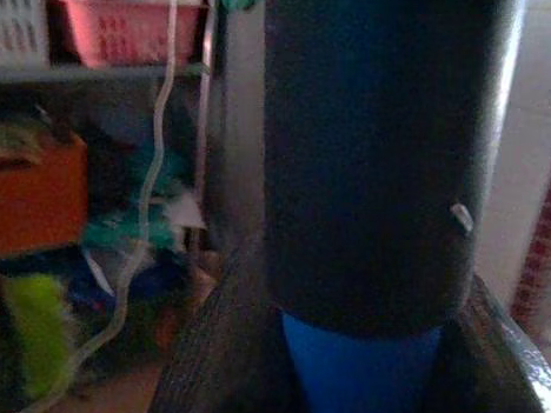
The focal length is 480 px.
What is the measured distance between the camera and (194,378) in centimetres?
5.8

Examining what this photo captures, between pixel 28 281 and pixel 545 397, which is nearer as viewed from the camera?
pixel 545 397

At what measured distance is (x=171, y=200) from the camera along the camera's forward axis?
43.69 inches

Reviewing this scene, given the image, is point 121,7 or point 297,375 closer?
point 297,375

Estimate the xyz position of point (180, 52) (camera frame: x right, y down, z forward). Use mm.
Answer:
(-195, -319, 998)

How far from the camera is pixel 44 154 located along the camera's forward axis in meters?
0.90

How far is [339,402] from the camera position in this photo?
63 mm

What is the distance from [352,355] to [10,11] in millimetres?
957

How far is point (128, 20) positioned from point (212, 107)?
256mm

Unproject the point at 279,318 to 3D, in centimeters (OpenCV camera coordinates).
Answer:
(0.1, 1.5, 6.4)

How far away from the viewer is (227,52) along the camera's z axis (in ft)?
3.42

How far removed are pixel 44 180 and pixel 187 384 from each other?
0.96 meters

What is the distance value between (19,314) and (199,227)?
1.327 ft

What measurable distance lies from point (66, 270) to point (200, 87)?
1.628 ft

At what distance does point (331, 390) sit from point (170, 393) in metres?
0.02

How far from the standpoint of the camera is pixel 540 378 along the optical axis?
0.06m

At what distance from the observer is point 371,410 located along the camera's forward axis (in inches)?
2.49

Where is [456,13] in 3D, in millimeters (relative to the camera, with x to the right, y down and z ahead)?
(23, -25, 60)

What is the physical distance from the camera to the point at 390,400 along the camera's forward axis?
0.06 metres

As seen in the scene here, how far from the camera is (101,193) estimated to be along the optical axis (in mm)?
1011
